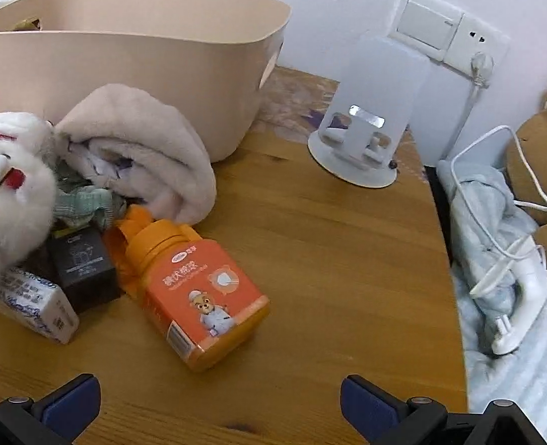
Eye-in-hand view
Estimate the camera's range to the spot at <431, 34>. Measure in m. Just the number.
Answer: 0.448
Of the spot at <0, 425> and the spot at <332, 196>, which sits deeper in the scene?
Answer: spot at <332, 196>
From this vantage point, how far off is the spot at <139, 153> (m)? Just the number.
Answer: 0.226
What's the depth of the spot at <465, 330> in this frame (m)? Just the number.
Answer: 0.338
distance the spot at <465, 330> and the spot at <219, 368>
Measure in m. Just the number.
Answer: 0.257
